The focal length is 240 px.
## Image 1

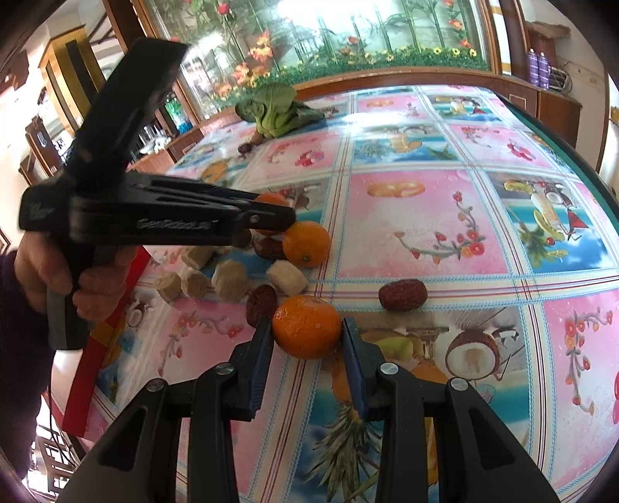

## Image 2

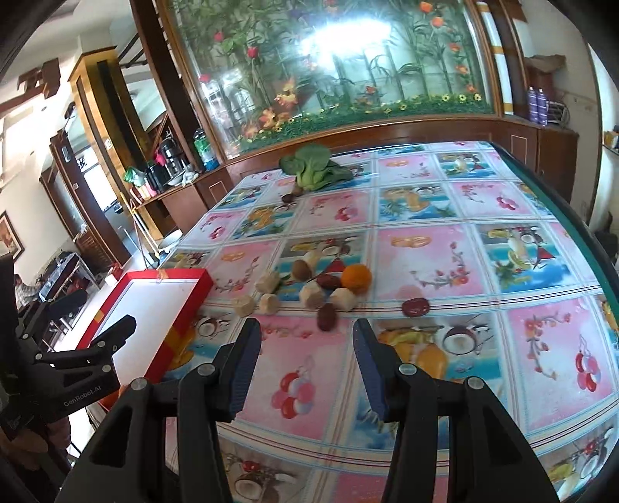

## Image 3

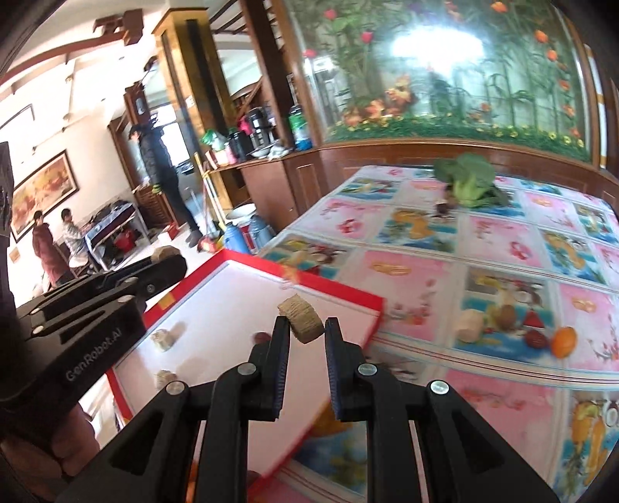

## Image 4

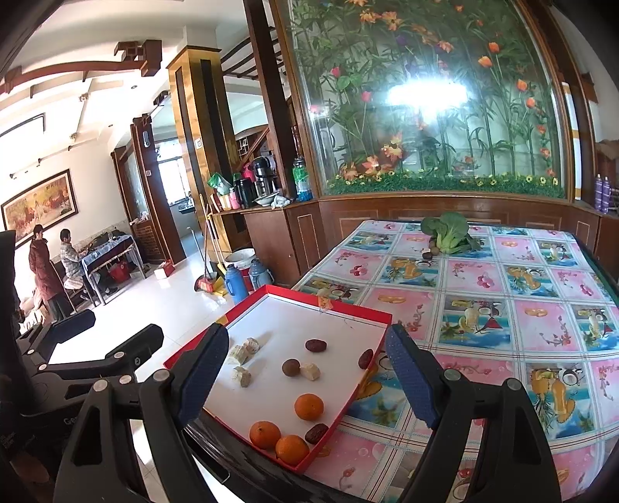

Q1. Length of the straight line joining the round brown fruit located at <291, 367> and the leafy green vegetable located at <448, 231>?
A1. 453 mm

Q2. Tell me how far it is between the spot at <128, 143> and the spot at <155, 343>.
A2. 4866 mm

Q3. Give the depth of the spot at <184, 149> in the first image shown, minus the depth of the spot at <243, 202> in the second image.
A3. 636 mm

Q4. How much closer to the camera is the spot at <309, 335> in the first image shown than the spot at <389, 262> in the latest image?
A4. 425 mm

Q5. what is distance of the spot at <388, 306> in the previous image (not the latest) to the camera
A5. 238 mm

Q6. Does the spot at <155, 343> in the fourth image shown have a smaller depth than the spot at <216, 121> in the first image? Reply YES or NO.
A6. YES

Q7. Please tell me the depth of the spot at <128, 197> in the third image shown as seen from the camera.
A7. 3489 mm

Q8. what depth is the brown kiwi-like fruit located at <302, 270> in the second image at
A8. 282 mm

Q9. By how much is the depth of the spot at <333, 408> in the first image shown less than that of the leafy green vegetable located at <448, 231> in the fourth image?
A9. 381 mm

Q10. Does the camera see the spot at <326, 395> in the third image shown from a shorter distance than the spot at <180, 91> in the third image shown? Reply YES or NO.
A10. YES

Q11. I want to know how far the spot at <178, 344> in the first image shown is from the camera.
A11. 155 mm

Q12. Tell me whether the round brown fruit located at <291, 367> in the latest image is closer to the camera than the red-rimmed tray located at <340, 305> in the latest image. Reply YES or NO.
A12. YES

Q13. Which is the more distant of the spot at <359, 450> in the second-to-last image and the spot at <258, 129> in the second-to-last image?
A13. The spot at <258, 129> in the second-to-last image

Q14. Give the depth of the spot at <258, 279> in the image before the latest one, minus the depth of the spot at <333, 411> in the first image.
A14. 210 mm

